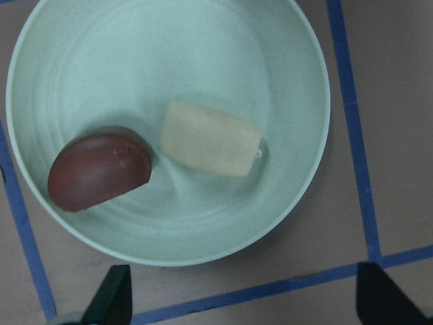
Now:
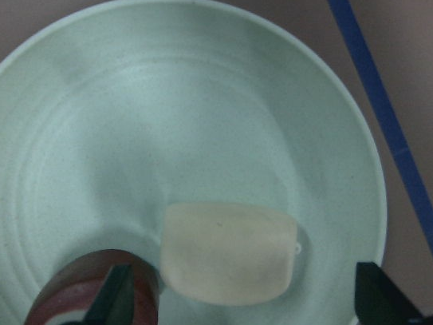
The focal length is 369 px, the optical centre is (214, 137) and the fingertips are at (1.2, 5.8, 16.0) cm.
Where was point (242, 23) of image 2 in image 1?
out of view
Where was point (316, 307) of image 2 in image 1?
[263, 200]
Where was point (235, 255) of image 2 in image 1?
[214, 139]
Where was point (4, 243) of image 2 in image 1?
[45, 106]
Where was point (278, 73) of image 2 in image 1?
[273, 22]
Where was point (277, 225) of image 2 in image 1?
[247, 126]
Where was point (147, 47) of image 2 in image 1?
out of view
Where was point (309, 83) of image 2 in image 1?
[293, 34]
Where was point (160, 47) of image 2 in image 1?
out of view
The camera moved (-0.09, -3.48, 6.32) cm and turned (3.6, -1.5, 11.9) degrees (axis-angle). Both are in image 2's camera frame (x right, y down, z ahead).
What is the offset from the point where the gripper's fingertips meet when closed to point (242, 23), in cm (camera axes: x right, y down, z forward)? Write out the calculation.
In image 1: out of view, so can't triangulate
Depth ≈ 16.2 cm
Right of the camera = (x - centre x) · depth / focal length = (242 - 214) · 16.2 / 369 = 1.2 cm
Down from the camera = (y - centre y) · depth / focal length = (23 - 137) · 16.2 / 369 = -5.0 cm
From the fingertips = (right, down, depth) - fingertips = (1.2, -5.0, 16.2) - (1.2, 5.8, 16.0) = (0.0, -10.8, 0.2) cm
Between the fingers? no
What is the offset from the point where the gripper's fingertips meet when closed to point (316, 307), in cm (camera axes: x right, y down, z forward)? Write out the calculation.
In image 1: (263, 200)
Lens distortion: small
Without the rotation = (263, 200) rotated by (-3.6, 1.5, -11.9) degrees = (288, 212)
Shift in y = 212 - 307 = -95 px
Pixels from centre = 212 - 137 = 75 px
Depth = (focal length · move down - pixels from centre · move ahead) / shift = (369 · (-3.48) - 75 · 6.32) / (-95) = (-1284.12 - 474) / (-95) = -1758.12 / (-95) = 18.5 cm
Right of the camera = (x - centre x) · depth / focal length = (316 - 214) · 18.5 / 369 = 5.1 cm
Down from the camera = (y - centre y) · depth / focal length = (307 - 137) · 18.5 / 369 = 8.5 cm
From the fingertips = (right, down, depth) - fingertips = (5.1, 8.5, 18.5) - (1.2, 5.8, 16.0) = (3.9, 2.7, 2.5) cm
Between the fingers? no
